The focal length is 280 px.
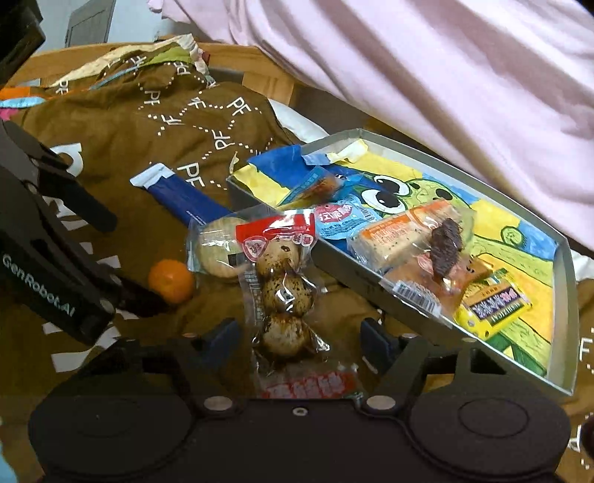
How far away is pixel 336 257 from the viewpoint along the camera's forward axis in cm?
20.1

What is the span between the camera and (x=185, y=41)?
37.1cm

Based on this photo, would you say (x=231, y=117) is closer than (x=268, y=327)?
No

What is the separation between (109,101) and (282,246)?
0.357 meters

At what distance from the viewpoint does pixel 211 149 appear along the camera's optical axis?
325 millimetres

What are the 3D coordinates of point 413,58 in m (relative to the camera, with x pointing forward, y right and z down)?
(0.282, 0.153, -0.268)

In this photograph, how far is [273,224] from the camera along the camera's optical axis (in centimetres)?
20.2

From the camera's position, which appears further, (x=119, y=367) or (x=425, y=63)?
(x=425, y=63)

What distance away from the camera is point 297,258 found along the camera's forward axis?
188 mm

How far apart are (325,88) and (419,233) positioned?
29.9 cm

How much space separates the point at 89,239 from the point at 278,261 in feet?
0.536

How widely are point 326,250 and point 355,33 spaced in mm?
344

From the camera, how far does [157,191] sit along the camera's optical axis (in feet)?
0.836

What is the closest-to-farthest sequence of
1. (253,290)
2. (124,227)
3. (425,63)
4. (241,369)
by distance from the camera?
(241,369) → (253,290) → (124,227) → (425,63)

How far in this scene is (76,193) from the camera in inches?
5.80

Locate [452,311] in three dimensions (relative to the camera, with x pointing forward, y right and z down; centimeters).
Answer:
(16.5, 10.3, 3.7)

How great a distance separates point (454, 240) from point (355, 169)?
20.0 cm

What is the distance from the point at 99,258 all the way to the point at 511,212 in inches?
18.31

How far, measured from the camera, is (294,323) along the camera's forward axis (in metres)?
0.171

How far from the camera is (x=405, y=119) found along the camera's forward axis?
0.336 m

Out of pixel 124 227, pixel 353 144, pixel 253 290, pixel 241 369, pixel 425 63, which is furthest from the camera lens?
pixel 353 144

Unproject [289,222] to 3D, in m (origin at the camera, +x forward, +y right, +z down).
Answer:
(0.202, -0.009, -0.025)

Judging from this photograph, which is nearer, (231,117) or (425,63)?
(425,63)
